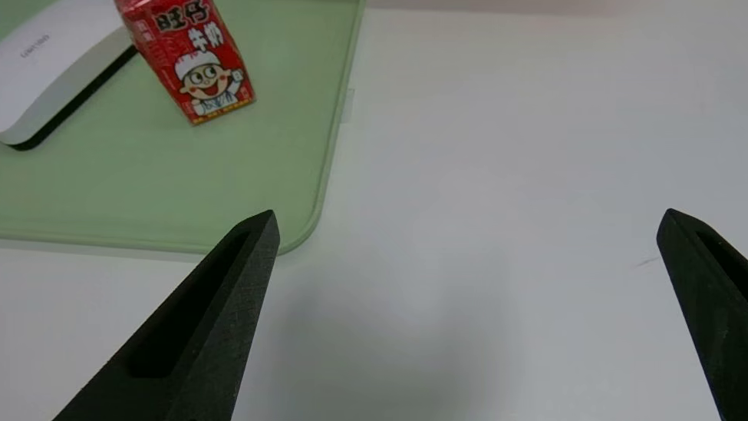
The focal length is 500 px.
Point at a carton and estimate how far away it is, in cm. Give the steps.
Location: (186, 40)
Edges: (147, 62), (223, 22)
Apparent size = sqrt((223 - 147)^2 + (62 - 22)^2) = 86 px
Physical size ≈ 5.0 cm
Depth = focal length * physical size / apparent size = 500 * 5.0 / 86 = 29.1 cm
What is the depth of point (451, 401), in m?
0.259
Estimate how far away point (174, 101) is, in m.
0.319
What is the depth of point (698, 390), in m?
0.259
